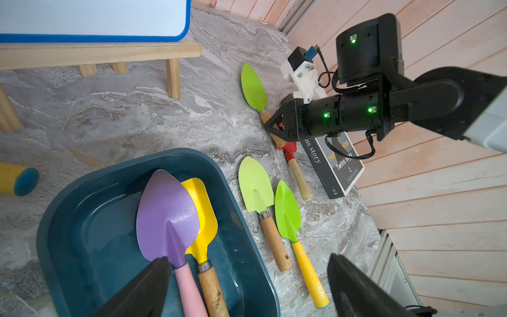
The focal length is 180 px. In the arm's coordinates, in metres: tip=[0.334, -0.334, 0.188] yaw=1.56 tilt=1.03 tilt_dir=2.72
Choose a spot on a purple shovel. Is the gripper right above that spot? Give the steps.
Purple shovel: at (168, 217)
Spot straight below the gripper: (176, 256)
Error right in the picture ≈ -0.018 m
Error up in the picture ≈ 0.042 m
Picture right, in the arm's axes = (cos(yaw), sin(yaw)) = (cos(1.56), sin(1.56)) = (0.011, 1.000)
Picture up, in the arm's axes = (-sin(yaw), cos(yaw)) = (-1.000, 0.011)
Move = error right × picture right + error up × picture up = -0.018 × (0.011, 1.000) + 0.042 × (-1.000, 0.011) = (-0.042, -0.018) m
Target = tip + move = (0.334, -0.334) + (-0.042, -0.018) = (0.292, -0.352) m
Distance to move = √((-0.042)² + (-0.018)²) = 0.046 m
Lined up (within 0.02 m)? 0.046 ≥ 0.02, so no
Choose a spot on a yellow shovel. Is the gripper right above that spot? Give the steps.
Yellow shovel: at (194, 185)
Spot straight below the gripper: (176, 256)
Error right in the picture ≈ 0.004 m
Error up in the picture ≈ 0.078 m
Picture right, in the arm's axes = (cos(yaw), sin(yaw)) = (cos(1.56), sin(1.56)) = (0.011, 1.000)
Picture up, in the arm's axes = (-sin(yaw), cos(yaw)) = (-1.000, 0.011)
Move = error right × picture right + error up × picture up = 0.004 × (0.011, 1.000) + 0.078 × (-1.000, 0.011) = (-0.078, 0.005) m
Target = tip + move = (0.334, -0.334) + (-0.078, 0.005) = (0.256, -0.329) m
Distance to move = √((-0.078)² + 0.005²) = 0.078 m
Lined up (within 0.02 m)? 0.078 ≥ 0.02, so no
